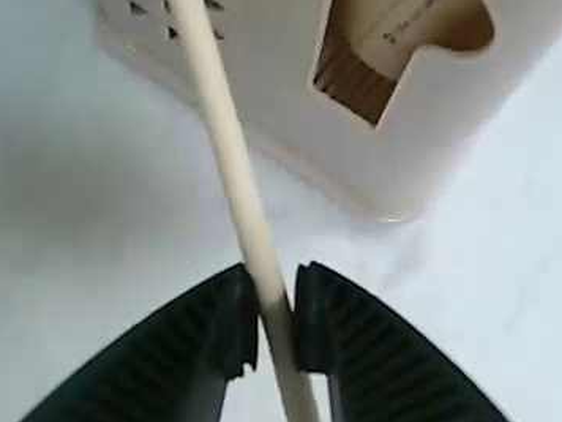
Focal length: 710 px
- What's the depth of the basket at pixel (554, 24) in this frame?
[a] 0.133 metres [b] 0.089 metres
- a
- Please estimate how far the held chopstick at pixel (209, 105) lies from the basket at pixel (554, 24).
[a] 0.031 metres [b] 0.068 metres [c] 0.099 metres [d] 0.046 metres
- b
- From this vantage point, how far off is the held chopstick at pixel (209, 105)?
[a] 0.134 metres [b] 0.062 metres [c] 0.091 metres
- a
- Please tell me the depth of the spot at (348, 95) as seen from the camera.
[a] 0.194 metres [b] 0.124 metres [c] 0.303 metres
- a
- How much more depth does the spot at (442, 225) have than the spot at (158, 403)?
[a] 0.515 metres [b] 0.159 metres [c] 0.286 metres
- b
